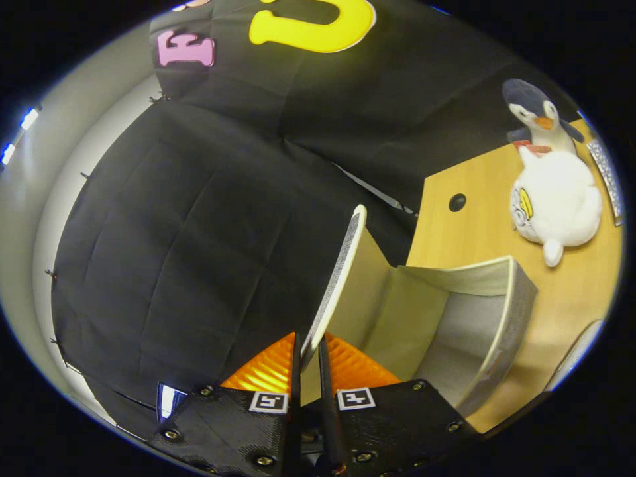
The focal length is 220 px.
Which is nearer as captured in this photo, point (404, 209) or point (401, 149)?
point (401, 149)

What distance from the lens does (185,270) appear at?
2.194 ft

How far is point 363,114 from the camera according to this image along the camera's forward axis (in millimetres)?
547

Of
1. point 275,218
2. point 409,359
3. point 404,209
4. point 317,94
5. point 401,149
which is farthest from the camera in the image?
point 404,209

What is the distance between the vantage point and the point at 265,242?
797 mm

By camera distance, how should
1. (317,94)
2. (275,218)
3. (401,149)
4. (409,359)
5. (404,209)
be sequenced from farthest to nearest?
(404,209), (275,218), (401,149), (317,94), (409,359)

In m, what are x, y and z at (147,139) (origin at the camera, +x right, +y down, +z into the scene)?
(-0.744, -0.521, 0.638)

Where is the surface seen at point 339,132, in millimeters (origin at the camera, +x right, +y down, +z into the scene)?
(80, -428, 682)

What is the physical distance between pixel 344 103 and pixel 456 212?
0.471 meters

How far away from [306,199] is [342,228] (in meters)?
0.200

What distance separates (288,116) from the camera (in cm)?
66.7

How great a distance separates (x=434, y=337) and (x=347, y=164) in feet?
2.632

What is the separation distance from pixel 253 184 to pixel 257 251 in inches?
11.96

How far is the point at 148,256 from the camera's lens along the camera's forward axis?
0.618 m

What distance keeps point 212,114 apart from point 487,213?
1037mm

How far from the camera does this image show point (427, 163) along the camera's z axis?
2.073 feet

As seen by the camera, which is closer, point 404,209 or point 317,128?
point 317,128

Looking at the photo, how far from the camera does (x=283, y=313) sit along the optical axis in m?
0.770

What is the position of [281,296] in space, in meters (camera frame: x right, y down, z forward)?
(-0.135, 0.249, 0.781)

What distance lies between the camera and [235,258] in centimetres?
73.8

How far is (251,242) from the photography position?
78.2cm

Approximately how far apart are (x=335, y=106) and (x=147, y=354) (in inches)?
48.68
